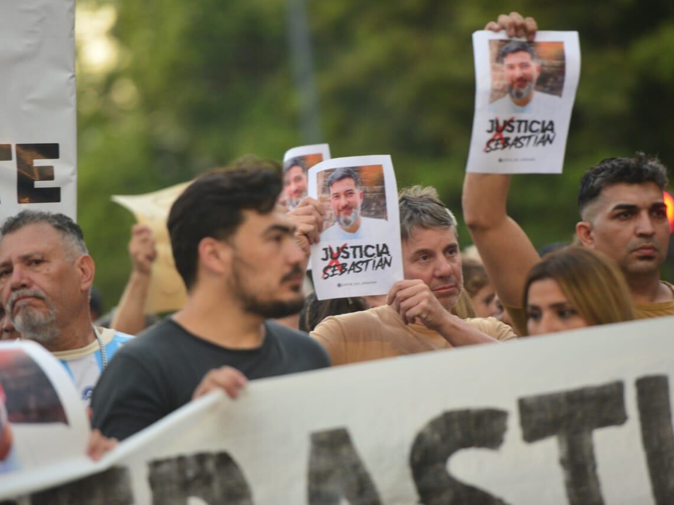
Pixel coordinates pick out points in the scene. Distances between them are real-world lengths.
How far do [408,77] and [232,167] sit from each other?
31799mm

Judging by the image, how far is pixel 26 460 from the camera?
5.58 metres

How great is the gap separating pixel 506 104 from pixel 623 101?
2398 cm

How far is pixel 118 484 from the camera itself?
5.81 meters

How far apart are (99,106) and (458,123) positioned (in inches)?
620

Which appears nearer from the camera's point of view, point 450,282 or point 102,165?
point 450,282

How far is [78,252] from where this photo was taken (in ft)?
27.8

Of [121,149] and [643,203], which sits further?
[121,149]

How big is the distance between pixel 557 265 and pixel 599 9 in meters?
28.7

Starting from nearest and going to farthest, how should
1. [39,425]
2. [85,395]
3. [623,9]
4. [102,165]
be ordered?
[39,425] → [85,395] → [623,9] → [102,165]

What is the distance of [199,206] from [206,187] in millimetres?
62

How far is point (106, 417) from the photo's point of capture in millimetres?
6067

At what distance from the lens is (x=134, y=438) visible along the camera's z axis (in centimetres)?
577

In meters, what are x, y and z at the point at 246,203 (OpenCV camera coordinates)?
(-0.25, -0.14, 6.36)

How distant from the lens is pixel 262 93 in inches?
1892

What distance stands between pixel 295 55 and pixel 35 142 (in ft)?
114

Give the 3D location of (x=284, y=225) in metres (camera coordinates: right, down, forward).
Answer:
(-0.15, -0.08, 6.41)

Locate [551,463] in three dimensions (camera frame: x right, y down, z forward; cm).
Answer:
(60, 59, 643)

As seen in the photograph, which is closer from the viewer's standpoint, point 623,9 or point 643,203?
point 643,203

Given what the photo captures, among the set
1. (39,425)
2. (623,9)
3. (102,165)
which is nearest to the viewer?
(39,425)

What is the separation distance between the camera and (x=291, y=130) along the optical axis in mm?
44783

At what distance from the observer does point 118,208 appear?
144ft

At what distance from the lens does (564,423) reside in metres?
6.51
